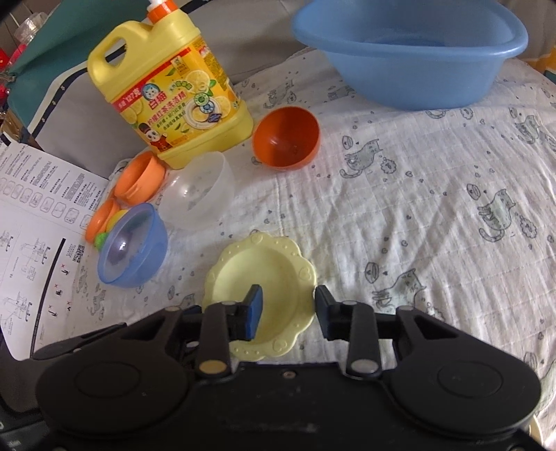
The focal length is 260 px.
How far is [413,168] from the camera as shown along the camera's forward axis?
0.654ft

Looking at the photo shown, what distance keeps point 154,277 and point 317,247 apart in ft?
0.613

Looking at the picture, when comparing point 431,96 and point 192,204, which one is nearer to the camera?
point 431,96

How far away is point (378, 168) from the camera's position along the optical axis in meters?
0.214

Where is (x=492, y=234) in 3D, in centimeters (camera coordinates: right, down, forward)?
(14.8, 0.4, 14.4)

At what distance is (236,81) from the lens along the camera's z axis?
370 millimetres

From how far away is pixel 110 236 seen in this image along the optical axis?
27.0cm

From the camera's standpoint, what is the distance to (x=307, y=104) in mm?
305

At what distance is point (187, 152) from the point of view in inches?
12.81

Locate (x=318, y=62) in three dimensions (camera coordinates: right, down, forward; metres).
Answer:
(0.044, -0.240, 0.314)

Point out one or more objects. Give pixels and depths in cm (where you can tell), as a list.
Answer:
- printed sheet [31,226]
- yellow plate [275,278]: 16.6 cm

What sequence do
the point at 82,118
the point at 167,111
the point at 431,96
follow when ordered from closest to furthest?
the point at 431,96, the point at 167,111, the point at 82,118

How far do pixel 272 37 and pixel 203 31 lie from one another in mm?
123

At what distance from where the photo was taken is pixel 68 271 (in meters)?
0.399

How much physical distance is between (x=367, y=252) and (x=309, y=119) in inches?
5.25

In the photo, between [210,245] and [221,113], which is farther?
[221,113]

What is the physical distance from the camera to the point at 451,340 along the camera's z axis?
0.194ft

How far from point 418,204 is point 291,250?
10.5 centimetres
